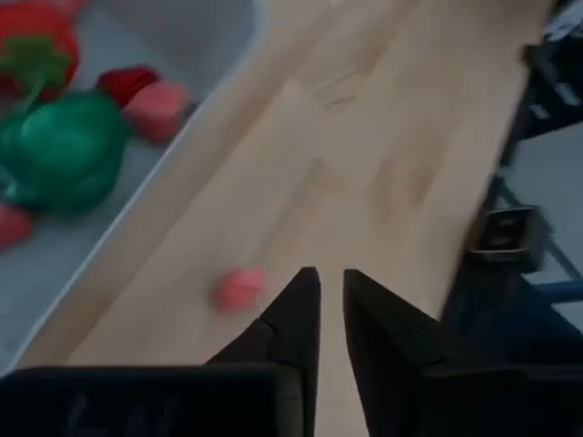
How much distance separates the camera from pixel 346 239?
27.2cm

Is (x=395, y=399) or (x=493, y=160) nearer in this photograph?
(x=395, y=399)

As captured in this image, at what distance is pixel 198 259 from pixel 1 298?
0.297 ft

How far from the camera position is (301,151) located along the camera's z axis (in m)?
0.266

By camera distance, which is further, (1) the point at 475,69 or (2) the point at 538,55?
(2) the point at 538,55

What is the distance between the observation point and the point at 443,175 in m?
0.334

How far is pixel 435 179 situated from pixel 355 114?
0.299ft

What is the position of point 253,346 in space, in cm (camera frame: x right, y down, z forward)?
(-0.6, 2.1, 6.4)

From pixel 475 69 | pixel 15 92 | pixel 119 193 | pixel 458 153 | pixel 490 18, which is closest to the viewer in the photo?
pixel 15 92

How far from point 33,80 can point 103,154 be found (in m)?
0.040

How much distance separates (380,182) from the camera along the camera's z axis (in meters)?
0.296

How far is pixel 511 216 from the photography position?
32.1cm

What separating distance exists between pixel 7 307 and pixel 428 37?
1.234 ft

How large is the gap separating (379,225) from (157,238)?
0.516ft

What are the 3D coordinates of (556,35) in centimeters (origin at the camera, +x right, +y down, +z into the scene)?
(33.7, -23.2, 49.4)

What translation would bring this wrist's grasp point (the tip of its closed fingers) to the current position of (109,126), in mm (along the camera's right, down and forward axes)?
(-89, -60, 61)

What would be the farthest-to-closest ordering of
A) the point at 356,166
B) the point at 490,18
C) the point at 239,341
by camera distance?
the point at 490,18, the point at 356,166, the point at 239,341

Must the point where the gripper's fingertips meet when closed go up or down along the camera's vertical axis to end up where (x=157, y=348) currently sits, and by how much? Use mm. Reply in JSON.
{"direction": "down", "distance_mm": 47}

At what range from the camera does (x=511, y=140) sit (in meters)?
0.399

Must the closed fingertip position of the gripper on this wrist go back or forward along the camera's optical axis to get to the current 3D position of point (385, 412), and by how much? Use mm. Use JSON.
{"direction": "back", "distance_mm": 37}

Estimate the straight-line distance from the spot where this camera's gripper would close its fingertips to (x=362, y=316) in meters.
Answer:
0.026

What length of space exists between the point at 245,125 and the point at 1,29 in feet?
0.416

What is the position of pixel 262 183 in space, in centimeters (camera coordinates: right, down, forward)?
(-1.8, -2.2, 24.7)

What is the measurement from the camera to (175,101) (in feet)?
0.672

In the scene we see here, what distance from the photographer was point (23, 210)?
176 millimetres

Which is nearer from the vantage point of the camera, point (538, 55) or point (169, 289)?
point (169, 289)

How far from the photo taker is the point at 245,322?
22.6cm
